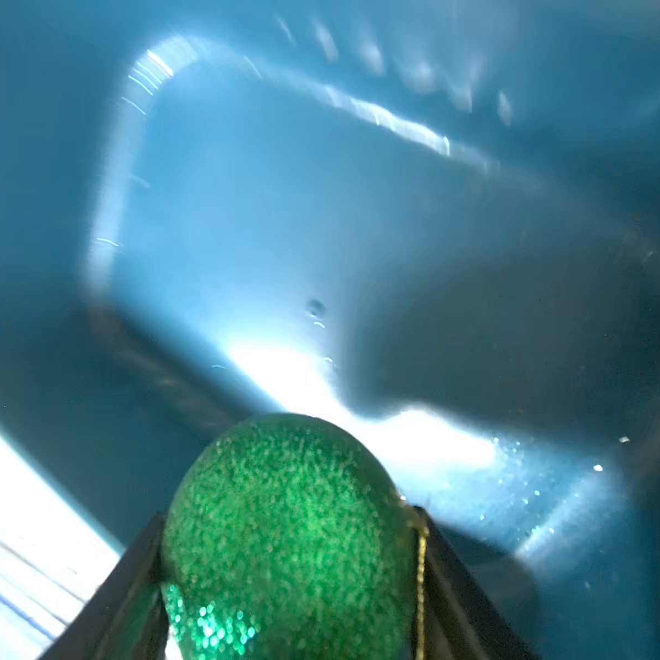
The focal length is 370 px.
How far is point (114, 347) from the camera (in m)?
0.186
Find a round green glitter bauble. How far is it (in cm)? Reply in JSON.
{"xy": [290, 537], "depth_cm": 7.7}
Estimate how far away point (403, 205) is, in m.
0.127
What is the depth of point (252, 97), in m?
0.137
